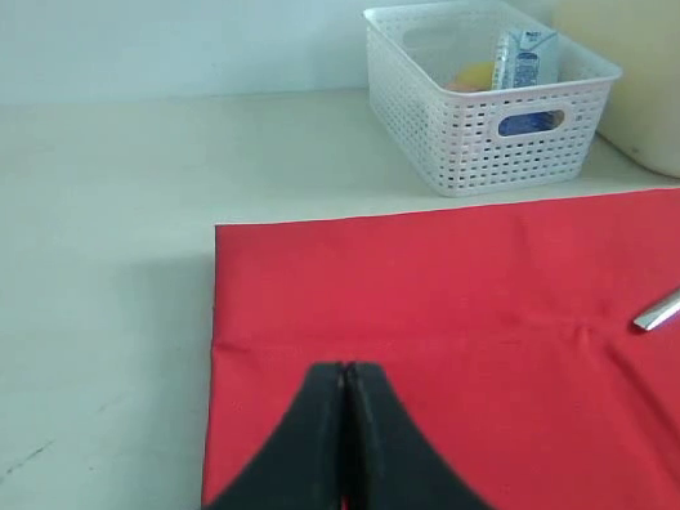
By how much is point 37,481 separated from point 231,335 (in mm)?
112

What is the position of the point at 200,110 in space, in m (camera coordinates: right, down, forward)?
(-0.139, -0.144, 0.629)

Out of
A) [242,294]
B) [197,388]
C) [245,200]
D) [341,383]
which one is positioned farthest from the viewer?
[245,200]

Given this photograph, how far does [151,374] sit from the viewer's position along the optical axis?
35.1cm

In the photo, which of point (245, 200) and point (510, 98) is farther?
point (245, 200)

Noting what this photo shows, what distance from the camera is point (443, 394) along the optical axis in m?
0.332

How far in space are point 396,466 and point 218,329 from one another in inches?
11.15

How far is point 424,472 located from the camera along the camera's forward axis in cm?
8.0

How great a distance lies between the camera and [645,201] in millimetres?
459

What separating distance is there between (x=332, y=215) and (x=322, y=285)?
104 millimetres

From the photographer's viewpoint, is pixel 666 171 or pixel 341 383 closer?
pixel 341 383

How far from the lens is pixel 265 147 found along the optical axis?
56.4 cm

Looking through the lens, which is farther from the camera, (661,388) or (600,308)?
(600,308)

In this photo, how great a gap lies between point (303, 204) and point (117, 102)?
275mm

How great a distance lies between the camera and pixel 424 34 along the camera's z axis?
0.624 m

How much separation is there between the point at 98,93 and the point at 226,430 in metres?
0.455

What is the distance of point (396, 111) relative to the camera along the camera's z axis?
21.80 inches

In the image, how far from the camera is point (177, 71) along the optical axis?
0.635m

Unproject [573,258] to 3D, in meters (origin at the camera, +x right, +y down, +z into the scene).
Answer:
(0.153, 0.002, 0.417)

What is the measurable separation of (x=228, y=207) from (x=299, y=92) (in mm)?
228

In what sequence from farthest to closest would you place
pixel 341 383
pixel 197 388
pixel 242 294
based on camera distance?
pixel 242 294 → pixel 197 388 → pixel 341 383

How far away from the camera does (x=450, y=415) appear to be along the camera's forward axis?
32.2cm

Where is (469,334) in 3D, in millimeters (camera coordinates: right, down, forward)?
(75, 46, 367)
